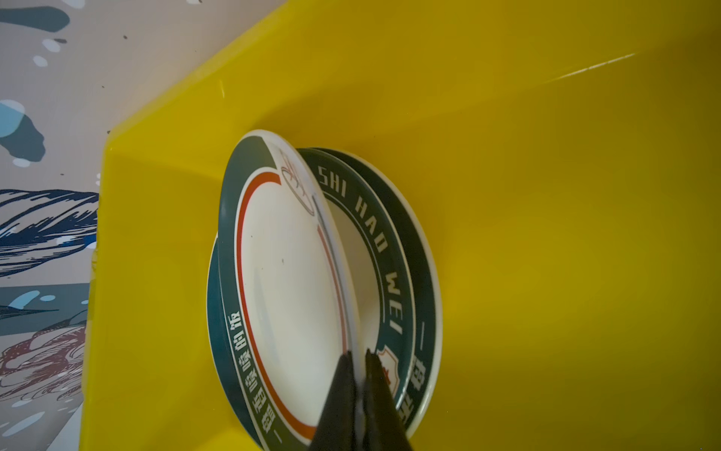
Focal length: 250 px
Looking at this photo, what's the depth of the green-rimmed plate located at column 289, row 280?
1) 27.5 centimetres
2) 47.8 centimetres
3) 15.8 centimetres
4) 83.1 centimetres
3)
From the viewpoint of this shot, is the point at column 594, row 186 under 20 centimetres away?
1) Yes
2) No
1)
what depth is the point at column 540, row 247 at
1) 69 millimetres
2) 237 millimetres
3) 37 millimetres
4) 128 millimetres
4)
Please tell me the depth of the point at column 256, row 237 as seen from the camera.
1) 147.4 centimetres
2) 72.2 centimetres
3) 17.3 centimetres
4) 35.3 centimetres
3)
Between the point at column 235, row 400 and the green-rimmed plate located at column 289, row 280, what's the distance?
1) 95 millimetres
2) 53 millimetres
1)
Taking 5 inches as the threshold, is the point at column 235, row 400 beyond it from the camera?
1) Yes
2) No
1)
